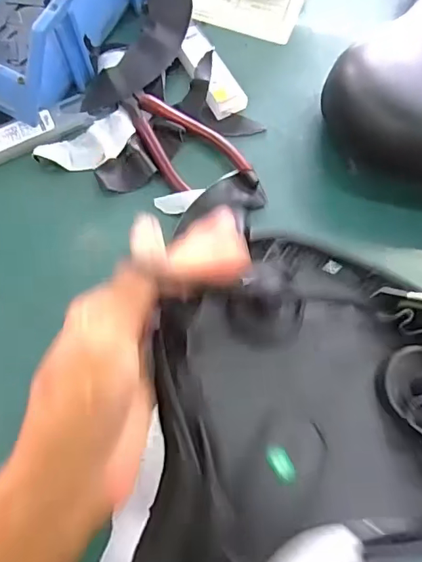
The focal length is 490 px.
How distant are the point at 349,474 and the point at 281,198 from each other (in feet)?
0.596

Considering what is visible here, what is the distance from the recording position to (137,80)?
0.360 m

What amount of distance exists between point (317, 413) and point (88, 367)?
0.440 feet

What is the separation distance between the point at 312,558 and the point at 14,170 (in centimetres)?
30.4

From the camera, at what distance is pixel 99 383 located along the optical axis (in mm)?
190

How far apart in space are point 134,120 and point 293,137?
0.390 ft

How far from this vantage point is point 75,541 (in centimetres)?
20.7

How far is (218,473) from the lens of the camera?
0.241 metres

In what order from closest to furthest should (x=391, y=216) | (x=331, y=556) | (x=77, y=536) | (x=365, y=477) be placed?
(x=77, y=536) < (x=331, y=556) < (x=365, y=477) < (x=391, y=216)

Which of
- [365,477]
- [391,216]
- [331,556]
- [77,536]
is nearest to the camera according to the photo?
[77,536]

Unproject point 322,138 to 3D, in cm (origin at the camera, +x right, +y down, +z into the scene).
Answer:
(8.2, -10.6, 35.8)

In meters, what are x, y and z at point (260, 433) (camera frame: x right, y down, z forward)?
(0.026, 0.079, 0.262)

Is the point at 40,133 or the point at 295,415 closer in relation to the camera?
the point at 295,415

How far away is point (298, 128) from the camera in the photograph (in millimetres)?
362

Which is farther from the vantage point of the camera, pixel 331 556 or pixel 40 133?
pixel 40 133

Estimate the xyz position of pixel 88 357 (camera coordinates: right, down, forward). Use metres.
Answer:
(-0.048, 0.030, 0.191)

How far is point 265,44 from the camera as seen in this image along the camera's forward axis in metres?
0.385

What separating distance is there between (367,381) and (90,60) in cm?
30.0

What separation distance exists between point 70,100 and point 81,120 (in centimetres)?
1.8

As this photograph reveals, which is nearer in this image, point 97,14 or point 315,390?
point 315,390

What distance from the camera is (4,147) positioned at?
0.345 m

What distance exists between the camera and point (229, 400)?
26.3cm

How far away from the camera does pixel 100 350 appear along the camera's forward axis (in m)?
0.191
